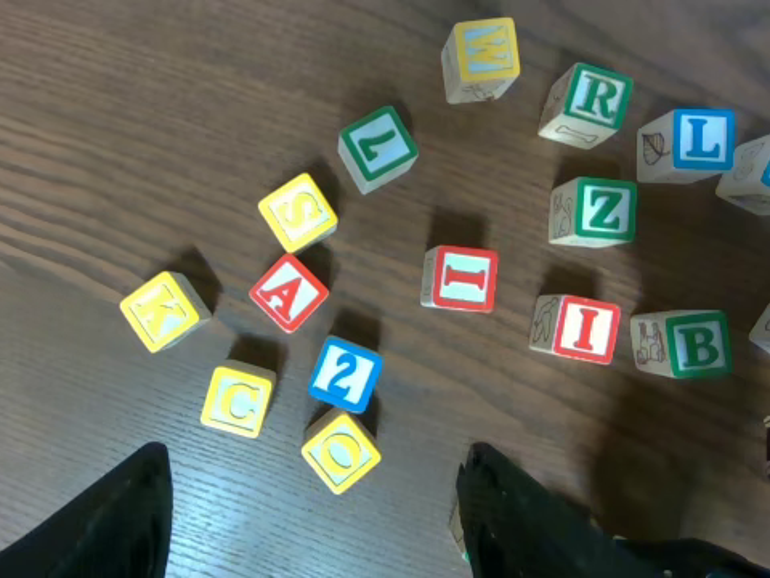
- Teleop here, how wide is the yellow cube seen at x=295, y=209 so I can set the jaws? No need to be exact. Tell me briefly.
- For the yellow cube seen at x=295, y=209, the width is 3 centimeters.
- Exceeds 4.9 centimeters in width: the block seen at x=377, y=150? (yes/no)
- No.
